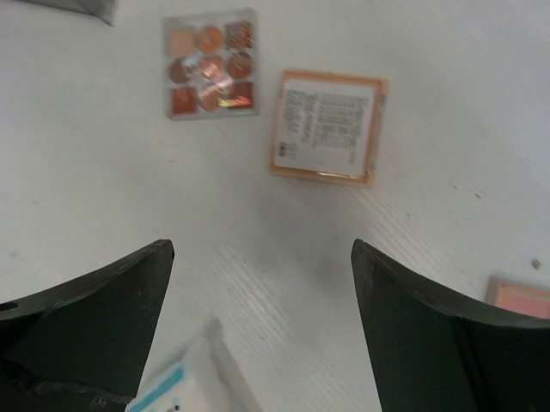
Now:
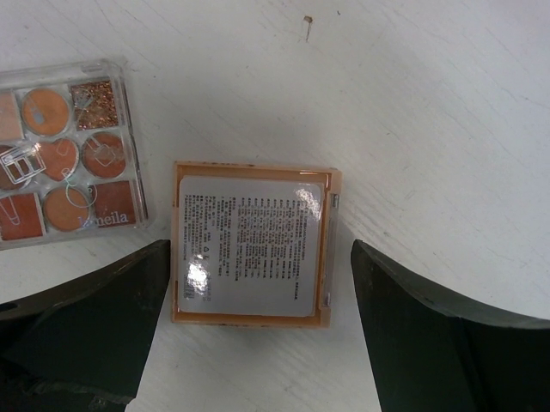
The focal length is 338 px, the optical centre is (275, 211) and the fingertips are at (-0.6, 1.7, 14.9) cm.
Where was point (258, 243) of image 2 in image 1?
[330, 123]
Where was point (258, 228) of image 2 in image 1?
[331, 114]
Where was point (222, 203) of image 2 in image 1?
[310, 97]
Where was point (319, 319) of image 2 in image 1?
[366, 180]
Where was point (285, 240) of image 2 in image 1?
[348, 123]
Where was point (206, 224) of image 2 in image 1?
[298, 109]
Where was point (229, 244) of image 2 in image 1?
[311, 122]
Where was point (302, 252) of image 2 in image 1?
[358, 132]
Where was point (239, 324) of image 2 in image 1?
[312, 178]
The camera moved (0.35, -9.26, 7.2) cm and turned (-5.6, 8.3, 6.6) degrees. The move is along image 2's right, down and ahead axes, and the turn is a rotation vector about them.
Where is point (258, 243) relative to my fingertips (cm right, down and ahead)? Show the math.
Same point in image 1: (330, 123)
Lens distortion: small
With the camera's turn undone = (330, 123) rotated by (5.6, -8.3, -6.6) degrees = (269, 85)
Shift in y = 85 - 243 = -158 px
Pixels from centre = 85 - 211 = -126 px
Depth = (focal length * move down - pixels from centre * move ahead) / shift = (338 * (-9.26) - (-126) * 7.2) / (-158) = (-3129.88 - (-907.2)) / (-158) = -2222.68 / (-158) = 14.1 cm
Right of the camera = (x - centre x) * depth / focal length = (258 - 275) * 14.1 / 338 = -0.7 cm
Down from the camera = (y - centre y) * depth / focal length = (243 - 211) * 14.1 / 338 = 1.3 cm
From the fingertips = (right, down, depth) - fingertips = (-0.7, 1.3, 14.1) - (-0.6, 1.7, 14.9) = (-0.1, -0.4, -0.8) cm
Would the fingertips close on that exact spot? yes
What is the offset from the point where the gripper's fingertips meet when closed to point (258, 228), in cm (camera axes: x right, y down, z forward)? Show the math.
Same point in image 1: (331, 114)
Lens distortion: small
With the camera's turn undone = (331, 114) rotated by (5.6, -8.3, -6.6) degrees = (269, 75)
Shift in y = 75 - 228 = -153 px
Pixels from centre = 75 - 211 = -136 px
Depth = (focal length * move down - pixels from centre * move ahead) / shift = (338 * (-9.26) - (-136) * 7.2) / (-153) = (-3129.88 - (-979.2)) / (-153) = -2150.68 / (-153) = 14.1 cm
Right of the camera = (x - centre x) * depth / focal length = (258 - 275) * 14.1 / 338 = -0.7 cm
Down from the camera = (y - centre y) * depth / focal length = (228 - 211) * 14.1 / 338 = 0.7 cm
From the fingertips = (right, down, depth) - fingertips = (-0.7, 0.7, 14.1) - (-0.6, 1.7, 14.9) = (-0.1, -1.0, -0.8) cm
Would the fingertips close on that exact spot? maybe
